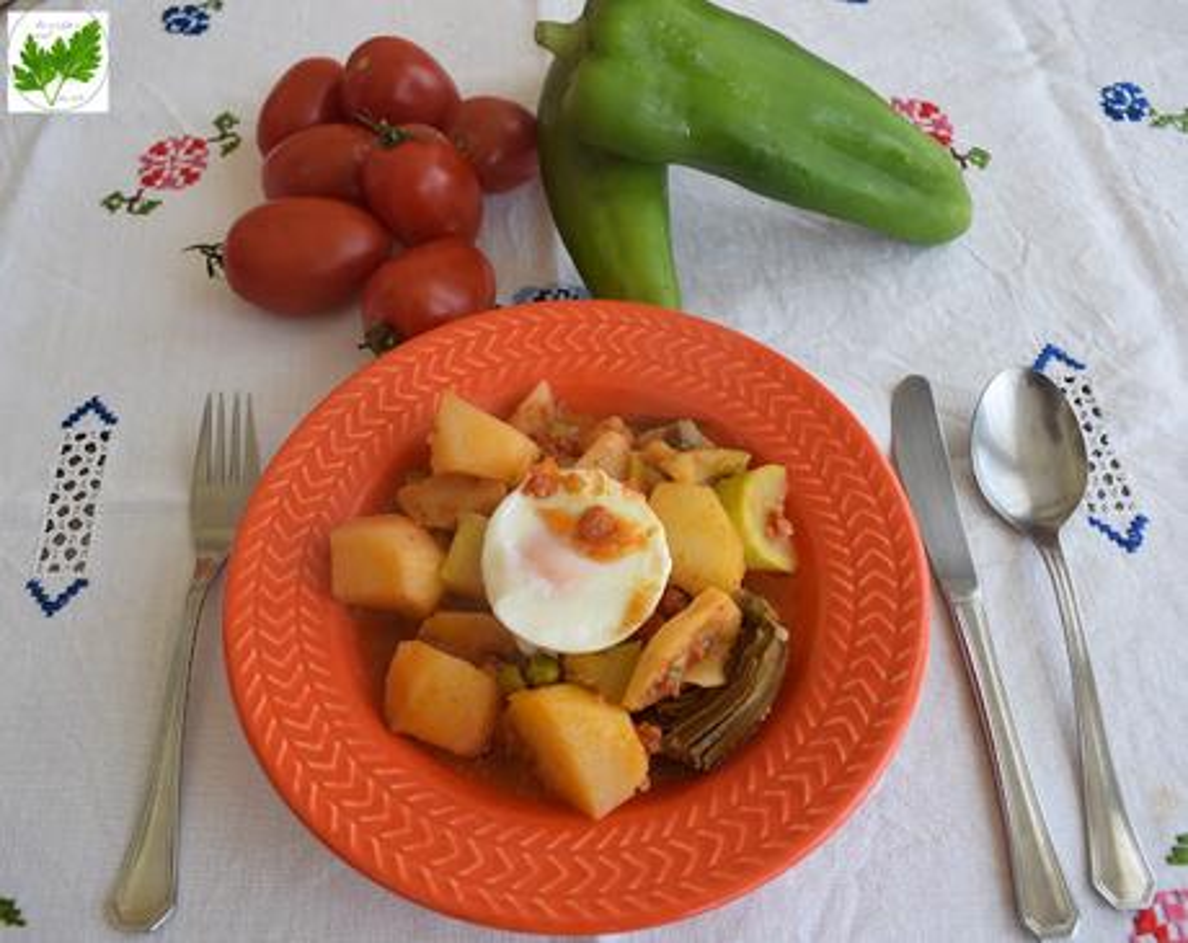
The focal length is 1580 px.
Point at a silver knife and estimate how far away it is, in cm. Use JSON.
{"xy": [980, 657], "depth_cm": 54.7}
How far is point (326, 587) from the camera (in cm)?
52.4
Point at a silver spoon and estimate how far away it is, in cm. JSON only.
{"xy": [1039, 510], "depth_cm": 58.6}
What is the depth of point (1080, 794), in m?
0.522
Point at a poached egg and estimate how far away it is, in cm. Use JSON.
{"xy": [574, 559], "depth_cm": 51.9}
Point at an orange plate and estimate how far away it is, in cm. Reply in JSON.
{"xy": [510, 830], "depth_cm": 47.5}
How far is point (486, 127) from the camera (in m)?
0.673
